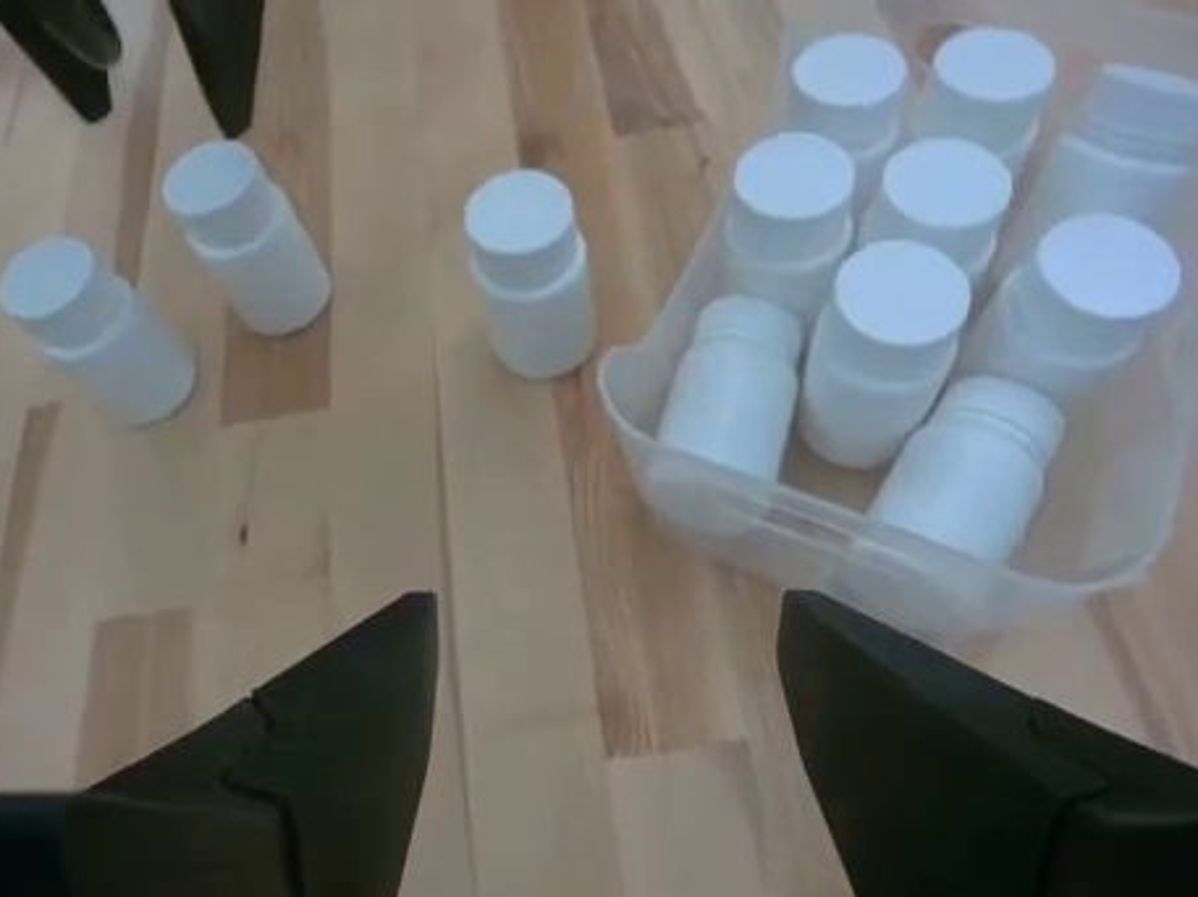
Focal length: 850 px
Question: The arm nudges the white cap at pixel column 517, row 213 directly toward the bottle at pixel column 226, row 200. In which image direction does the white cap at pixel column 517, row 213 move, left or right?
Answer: left

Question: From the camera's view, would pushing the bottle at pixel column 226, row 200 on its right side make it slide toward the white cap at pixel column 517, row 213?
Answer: no

